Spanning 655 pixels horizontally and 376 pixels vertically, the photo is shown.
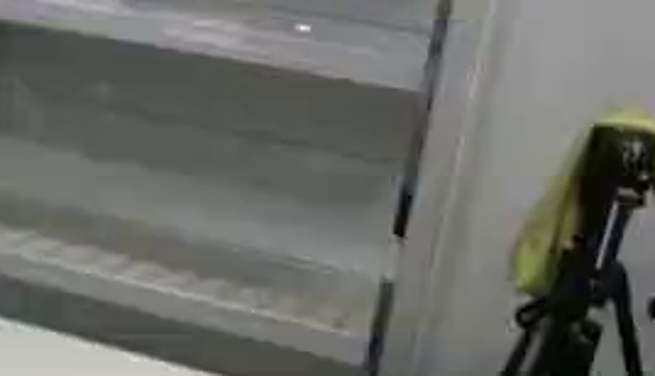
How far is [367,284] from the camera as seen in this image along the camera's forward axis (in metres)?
1.371

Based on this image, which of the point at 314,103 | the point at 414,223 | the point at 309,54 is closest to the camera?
the point at 414,223

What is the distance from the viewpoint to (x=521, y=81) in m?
1.531

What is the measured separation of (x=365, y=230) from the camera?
142.1cm

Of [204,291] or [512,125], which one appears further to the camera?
[512,125]

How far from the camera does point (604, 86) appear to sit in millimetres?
1506

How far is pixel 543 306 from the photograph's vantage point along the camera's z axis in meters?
1.113

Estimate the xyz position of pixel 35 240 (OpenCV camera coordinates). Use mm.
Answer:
(-466, 84, 1283)

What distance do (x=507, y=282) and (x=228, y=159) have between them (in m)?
0.564

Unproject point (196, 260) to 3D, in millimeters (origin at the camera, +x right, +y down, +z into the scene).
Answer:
(-219, 121, 1347)

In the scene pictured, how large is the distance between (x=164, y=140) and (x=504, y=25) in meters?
0.656

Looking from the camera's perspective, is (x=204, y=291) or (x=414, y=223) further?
(x=204, y=291)

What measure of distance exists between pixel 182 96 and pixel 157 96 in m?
0.048

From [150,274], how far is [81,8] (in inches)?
15.10

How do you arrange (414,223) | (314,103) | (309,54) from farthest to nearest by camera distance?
(314,103)
(309,54)
(414,223)

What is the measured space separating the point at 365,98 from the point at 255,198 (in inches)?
10.38

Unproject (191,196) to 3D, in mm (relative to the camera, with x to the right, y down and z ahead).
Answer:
(-249, 18, 1495)

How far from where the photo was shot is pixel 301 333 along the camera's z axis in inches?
41.67

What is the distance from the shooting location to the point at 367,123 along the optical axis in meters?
1.416

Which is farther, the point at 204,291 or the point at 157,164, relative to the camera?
the point at 157,164

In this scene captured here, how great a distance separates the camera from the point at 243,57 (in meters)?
1.095

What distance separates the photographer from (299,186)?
144.7 centimetres

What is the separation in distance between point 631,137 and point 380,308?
1.260ft
